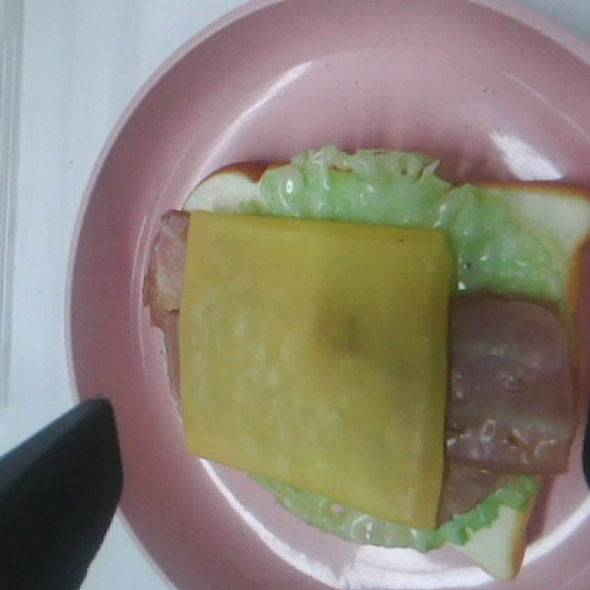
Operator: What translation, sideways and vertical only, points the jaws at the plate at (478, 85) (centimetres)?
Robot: right: 4.0 centimetres, then up: 5.9 centimetres
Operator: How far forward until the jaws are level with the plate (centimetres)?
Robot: 7.8 centimetres
